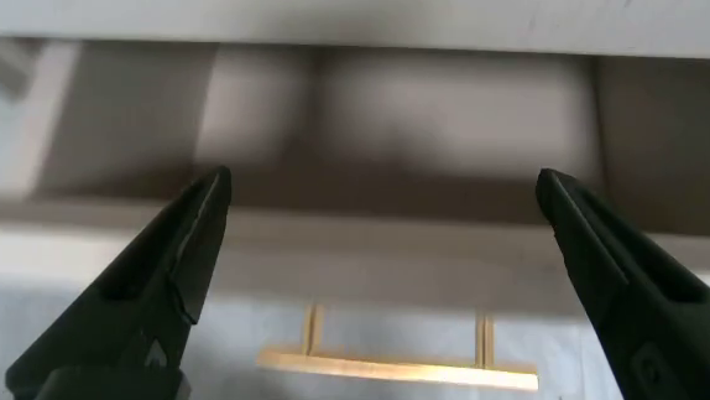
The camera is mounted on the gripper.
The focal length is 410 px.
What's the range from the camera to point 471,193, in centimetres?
30.7 centimetres
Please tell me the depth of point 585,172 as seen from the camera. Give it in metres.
0.305 metres
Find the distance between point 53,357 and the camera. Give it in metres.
0.067 metres
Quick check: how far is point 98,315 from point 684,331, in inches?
4.3 inches
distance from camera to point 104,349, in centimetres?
6.8 centimetres
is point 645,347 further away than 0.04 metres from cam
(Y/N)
Y
